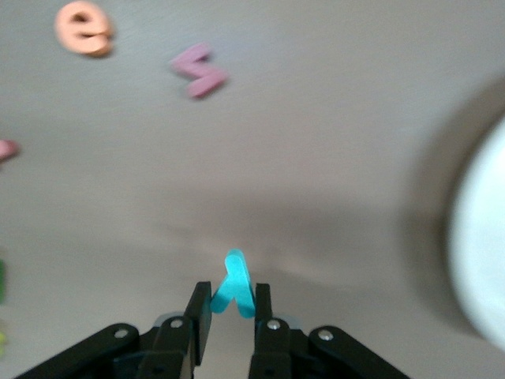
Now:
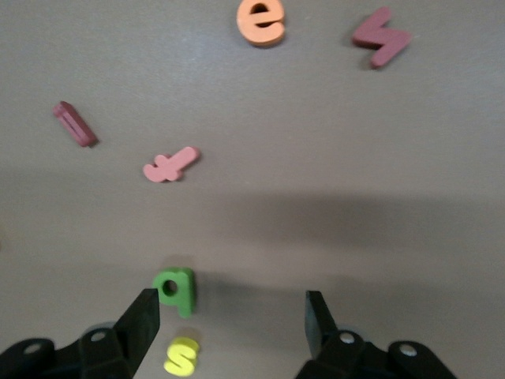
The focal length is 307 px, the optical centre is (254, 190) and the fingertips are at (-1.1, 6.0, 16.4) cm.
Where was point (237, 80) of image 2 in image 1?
[57, 84]
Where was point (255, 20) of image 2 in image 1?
[75, 28]
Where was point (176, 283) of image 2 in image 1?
out of view
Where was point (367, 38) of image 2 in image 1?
[181, 68]
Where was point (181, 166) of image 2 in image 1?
out of view
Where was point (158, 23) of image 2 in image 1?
out of view
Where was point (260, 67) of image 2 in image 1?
[82, 76]
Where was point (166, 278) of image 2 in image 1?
out of view
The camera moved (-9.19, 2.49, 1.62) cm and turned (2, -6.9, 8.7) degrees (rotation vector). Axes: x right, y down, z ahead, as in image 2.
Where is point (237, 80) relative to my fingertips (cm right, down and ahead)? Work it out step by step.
Match in image 1: (57, 84)
Lens distortion: small
Without the rotation = (57, 84) rotated by (-2, 6.9, -8.7) degrees = (96, 128)
Disparity in x = 96 - 237 = -141 px
Pixels from centre = 96 - 254 = -158 px
Depth = (focal length * move right - pixels from centre * move ahead) / disparity = (307 * (-9.19) - (-158) * 1.62) / (-141) = (-2821.33 - (-255.96)) / (-141) = -2565.37 / (-141) = 18.2 cm
Right of the camera = (x - centre x) * depth / focal length = (237 - 254) * 18.2 / 307 = -1.0 cm
Down from the camera = (y - centre y) * depth / focal length = (80 - 190) * 18.2 / 307 = -6.5 cm
Offset = (right, down, depth) - fingertips = (-1.0, -6.5, 18.2) - (-1.1, 6.0, 16.4) = (0.1, -12.5, 1.8) cm
Is that point where the fingertips would close? no
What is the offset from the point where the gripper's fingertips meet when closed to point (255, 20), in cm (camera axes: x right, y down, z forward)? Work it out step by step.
Match in image 1: (75, 28)
Lens distortion: small
Without the rotation = (75, 28) rotated by (-2, 6.9, -8.7) degrees = (104, 75)
Disparity in x = 104 - 255 = -151 px
Pixels from centre = 104 - 254 = -150 px
Depth = (focal length * move right - pixels from centre * move ahead) / disparity = (307 * (-9.19) - (-150) * 1.62) / (-151) = (-2821.33 - (-243)) / (-151) = -2578.33 / (-151) = 17.1 cm
Right of the camera = (x - centre x) * depth / focal length = (255 - 254) * 17.1 / 307 = 0.1 cm
Down from the camera = (y - centre y) * depth / focal length = (20 - 190) * 17.1 / 307 = -9.5 cm
Offset = (right, down, depth) - fingertips = (0.1, -9.5, 17.1) - (-1.1, 6.0, 16.4) = (1.2, -15.5, 0.7) cm
Is that point where the fingertips would close? no
